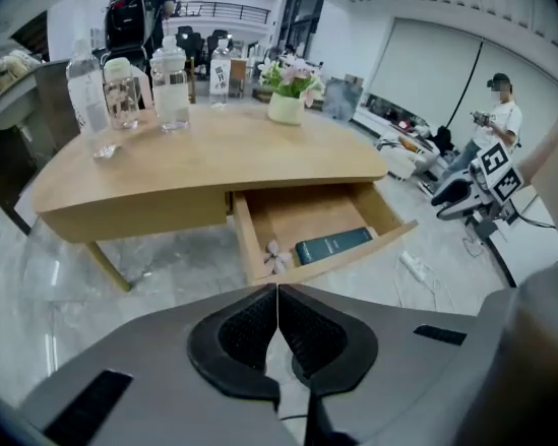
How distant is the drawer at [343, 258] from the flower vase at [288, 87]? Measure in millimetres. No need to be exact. 433
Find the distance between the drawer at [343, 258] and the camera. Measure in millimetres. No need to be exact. 196
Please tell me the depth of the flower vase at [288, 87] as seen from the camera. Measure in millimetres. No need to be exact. 325
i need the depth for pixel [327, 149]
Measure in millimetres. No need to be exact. 327
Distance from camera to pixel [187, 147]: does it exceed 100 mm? Yes
